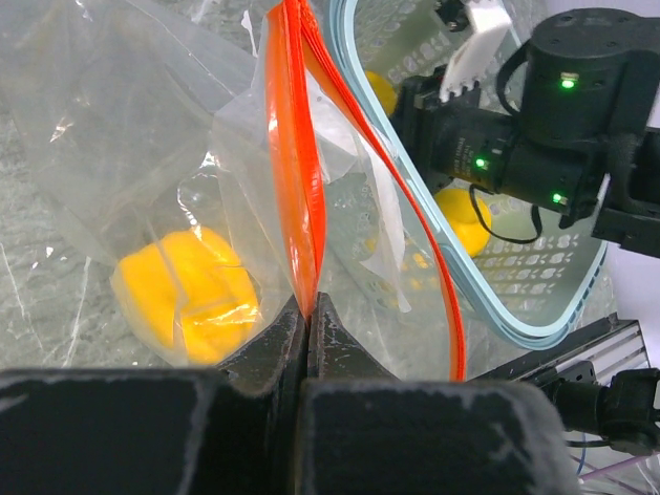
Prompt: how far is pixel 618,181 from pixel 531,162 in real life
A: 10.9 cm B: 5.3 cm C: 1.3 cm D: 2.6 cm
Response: B

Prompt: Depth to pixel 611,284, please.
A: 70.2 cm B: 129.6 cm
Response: A

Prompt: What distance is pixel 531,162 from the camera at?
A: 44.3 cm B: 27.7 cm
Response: B

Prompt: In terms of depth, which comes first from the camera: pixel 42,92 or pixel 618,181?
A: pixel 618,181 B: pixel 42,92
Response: A

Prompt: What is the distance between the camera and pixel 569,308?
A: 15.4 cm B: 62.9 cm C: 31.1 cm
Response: C

